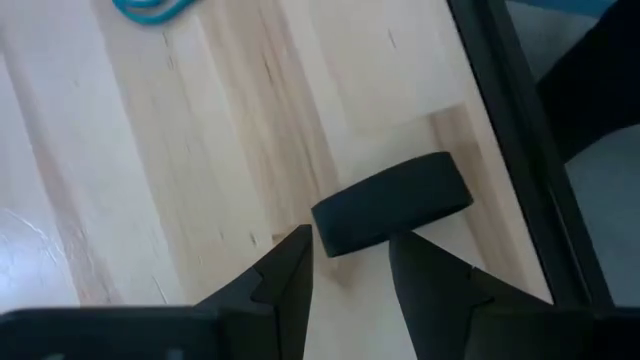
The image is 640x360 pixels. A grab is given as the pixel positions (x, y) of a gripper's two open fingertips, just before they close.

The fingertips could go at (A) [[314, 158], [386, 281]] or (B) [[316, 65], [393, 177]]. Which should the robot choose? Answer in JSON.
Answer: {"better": "A", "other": "finger_hits_object"}

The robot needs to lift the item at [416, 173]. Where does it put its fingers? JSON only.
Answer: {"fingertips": [[362, 147], [410, 259]]}

